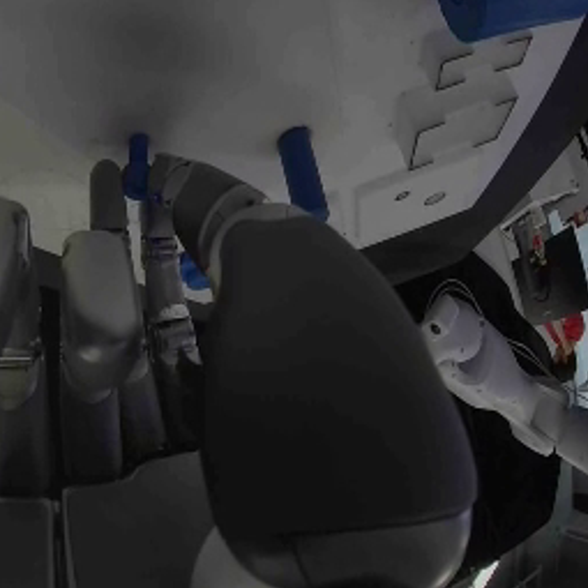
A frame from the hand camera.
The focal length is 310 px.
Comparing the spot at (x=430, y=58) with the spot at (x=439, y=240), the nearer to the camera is the spot at (x=430, y=58).
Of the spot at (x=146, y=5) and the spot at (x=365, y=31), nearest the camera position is the spot at (x=146, y=5).
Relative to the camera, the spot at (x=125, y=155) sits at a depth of 11.5 cm.
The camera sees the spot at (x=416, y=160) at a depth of 18.0 cm.
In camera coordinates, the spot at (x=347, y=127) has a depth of 17.1 cm.
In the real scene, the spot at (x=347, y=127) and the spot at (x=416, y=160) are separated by 4.7 cm, point to point.
